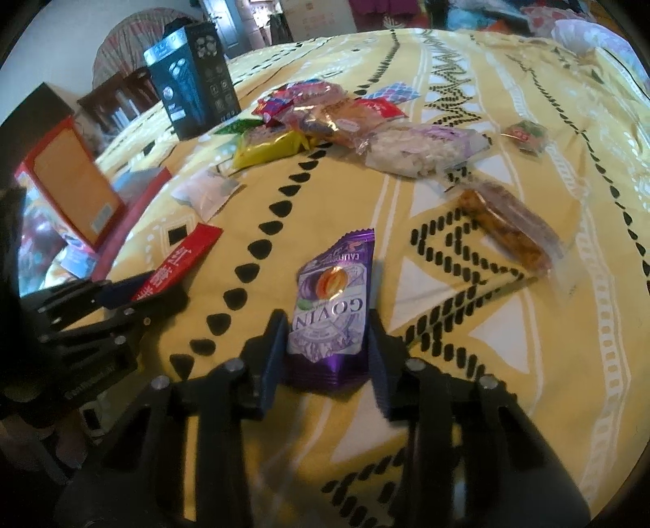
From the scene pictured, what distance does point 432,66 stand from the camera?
331mm

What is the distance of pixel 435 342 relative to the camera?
0.330 feet

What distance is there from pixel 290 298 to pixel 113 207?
0.258 metres

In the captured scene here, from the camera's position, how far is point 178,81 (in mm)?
252

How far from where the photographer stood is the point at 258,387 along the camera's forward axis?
0.070 meters

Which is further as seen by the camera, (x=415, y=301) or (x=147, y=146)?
(x=147, y=146)

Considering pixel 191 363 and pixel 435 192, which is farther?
pixel 435 192

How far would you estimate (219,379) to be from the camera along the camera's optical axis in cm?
6.9

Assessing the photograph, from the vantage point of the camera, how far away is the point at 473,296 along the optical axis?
4.24 inches

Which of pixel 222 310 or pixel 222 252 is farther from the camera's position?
pixel 222 252

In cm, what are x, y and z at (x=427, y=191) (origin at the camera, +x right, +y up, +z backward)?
(7.4, 4.6, -15.7)

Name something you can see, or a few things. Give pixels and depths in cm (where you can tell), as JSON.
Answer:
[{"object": "clear-wrapped bar", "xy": [508, 232]}, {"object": "purple prune packet", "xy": [331, 309], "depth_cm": 10.8}, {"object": "white rice-crisp bag", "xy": [422, 150], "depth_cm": 15.9}]

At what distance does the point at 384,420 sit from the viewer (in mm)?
84

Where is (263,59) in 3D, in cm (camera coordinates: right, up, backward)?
(-20.6, 70.8, -66.4)

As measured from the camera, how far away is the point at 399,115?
0.238 metres

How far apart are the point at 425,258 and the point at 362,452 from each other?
0.103 metres

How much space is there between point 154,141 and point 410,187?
1.651 ft

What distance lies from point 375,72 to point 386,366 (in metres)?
0.450
